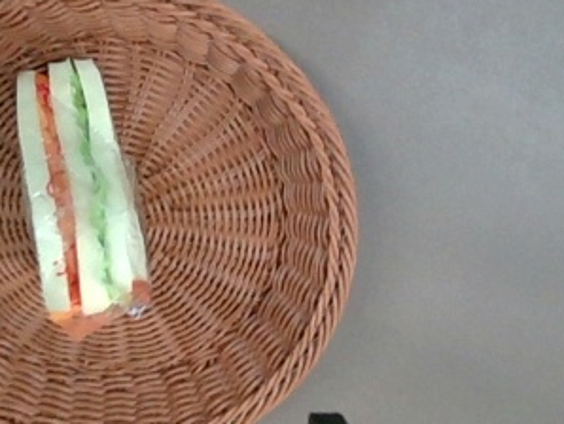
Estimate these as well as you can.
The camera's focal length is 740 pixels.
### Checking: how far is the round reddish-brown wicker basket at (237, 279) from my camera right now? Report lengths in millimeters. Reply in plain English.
The round reddish-brown wicker basket at (237, 279) sits about 464 mm away.

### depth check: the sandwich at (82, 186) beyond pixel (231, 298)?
no

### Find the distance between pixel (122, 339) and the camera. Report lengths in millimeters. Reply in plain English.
The camera is 473 mm from pixel (122, 339).

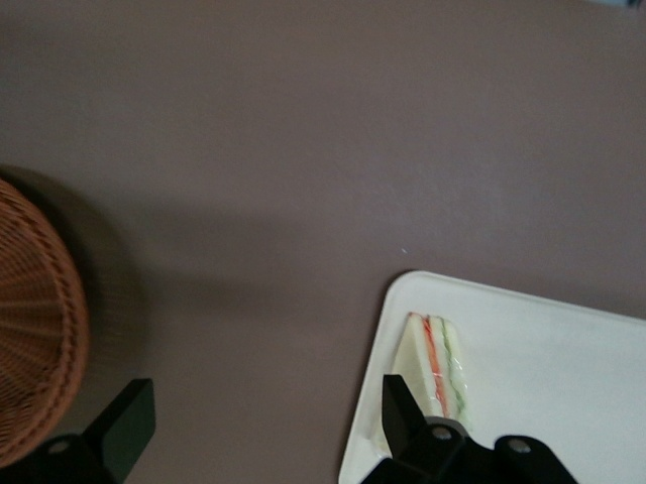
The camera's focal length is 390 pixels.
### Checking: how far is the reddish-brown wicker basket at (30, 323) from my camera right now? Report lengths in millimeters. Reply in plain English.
The reddish-brown wicker basket at (30, 323) sits about 365 mm away.

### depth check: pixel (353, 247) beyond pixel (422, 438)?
yes

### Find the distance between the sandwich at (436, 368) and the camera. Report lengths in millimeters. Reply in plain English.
The camera is 407 mm from the sandwich at (436, 368).

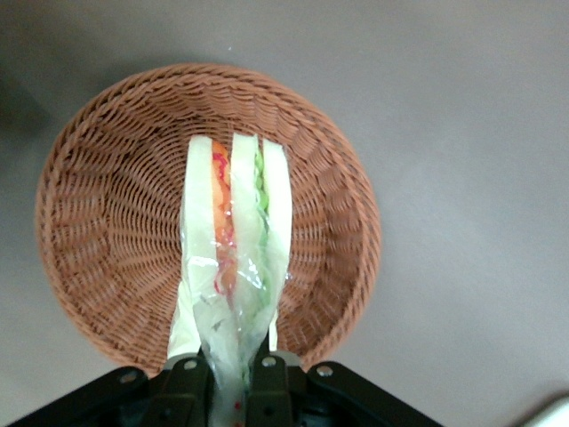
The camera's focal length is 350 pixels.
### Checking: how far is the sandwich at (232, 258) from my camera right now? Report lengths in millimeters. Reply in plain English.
The sandwich at (232, 258) sits about 132 mm away.

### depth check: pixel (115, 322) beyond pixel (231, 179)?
yes

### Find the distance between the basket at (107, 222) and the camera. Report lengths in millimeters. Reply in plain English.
The camera is 333 mm from the basket at (107, 222).

